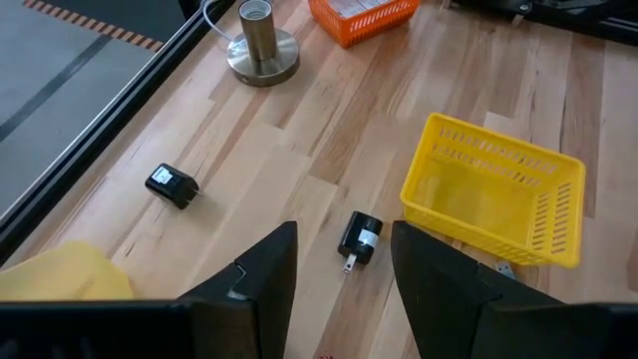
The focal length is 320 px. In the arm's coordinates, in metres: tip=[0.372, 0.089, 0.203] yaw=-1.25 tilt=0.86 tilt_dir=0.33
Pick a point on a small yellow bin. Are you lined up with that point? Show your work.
Small yellow bin: pixel (492, 192)
Going straight down, the gripper lands at: (336, 319)
Gap right in the image ≈ 0.179 m
Gap up in the image ≈ 0.131 m
Image right, in the arm's axes = (cos(yaw), sin(yaw)) = (cos(-1.25), sin(-1.25)) = (0.315, -0.949)
Image up, in the arm's axes = (-sin(yaw), cos(yaw)) = (0.949, 0.315)
Move = gap right × image right + gap up × image up = 0.179 × (0.315, -0.949) + 0.131 × (0.949, 0.315) = (0.181, -0.129) m
Goal = tip + move = (0.372, 0.089) + (0.181, -0.129) = (0.553, -0.040) m
Distance to move = √(0.181² + (-0.129)²) = 0.222 m
Lined up (within 0.02 m)? 0.222 ≥ 0.02, so no
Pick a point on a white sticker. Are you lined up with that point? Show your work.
White sticker: pixel (162, 176)
Going straight down, the gripper lands at: (336, 319)
Gap right in the image ≈ -0.179 m
Gap up in the image ≈ 0.133 m
Image right, in the arm's axes = (cos(yaw), sin(yaw)) = (cos(-1.25), sin(-1.25)) = (0.315, -0.949)
Image up, in the arm's axes = (-sin(yaw), cos(yaw)) = (0.949, 0.315)
Move = gap right × image right + gap up × image up = -0.179 × (0.315, -0.949) + 0.133 × (0.949, 0.315) = (0.070, 0.212) m
Goal = tip + move = (0.372, 0.089) + (0.070, 0.212) = (0.442, 0.301) m
Distance to move = √(0.070² + 0.212²) = 0.223 m
Lined up (within 0.02 m)? 0.223 ≥ 0.02, so no
